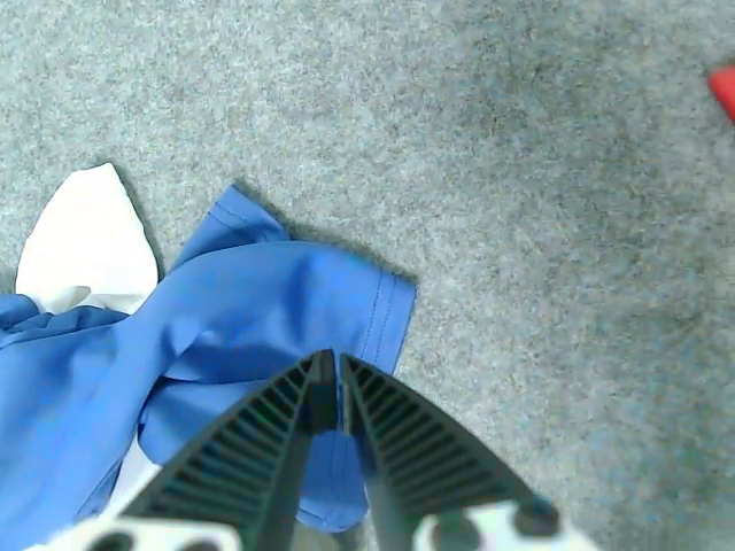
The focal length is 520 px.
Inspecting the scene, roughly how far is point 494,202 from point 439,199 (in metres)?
0.03

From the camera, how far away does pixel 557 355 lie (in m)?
0.25

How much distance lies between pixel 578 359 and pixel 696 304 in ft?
0.19

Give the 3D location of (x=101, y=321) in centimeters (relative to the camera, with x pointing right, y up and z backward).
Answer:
(-13.0, -2.3, -25.7)

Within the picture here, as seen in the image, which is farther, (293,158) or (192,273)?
(293,158)

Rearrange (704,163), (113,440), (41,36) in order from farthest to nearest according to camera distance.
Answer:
(41,36)
(704,163)
(113,440)

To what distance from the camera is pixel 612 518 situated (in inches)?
9.94

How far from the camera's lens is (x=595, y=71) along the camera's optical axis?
236mm

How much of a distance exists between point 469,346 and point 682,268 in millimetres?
103

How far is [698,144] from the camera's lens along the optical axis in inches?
9.15

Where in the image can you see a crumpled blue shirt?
(230, 334)

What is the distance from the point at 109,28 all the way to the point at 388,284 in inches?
7.73

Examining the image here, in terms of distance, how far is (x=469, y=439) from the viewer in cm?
9.2

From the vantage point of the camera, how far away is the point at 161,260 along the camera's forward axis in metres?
0.27

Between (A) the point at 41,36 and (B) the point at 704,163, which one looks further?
(A) the point at 41,36

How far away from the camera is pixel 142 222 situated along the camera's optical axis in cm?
27.4

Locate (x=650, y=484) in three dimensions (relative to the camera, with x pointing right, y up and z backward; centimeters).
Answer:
(13.6, -10.0, -24.9)

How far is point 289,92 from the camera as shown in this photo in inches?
10.10
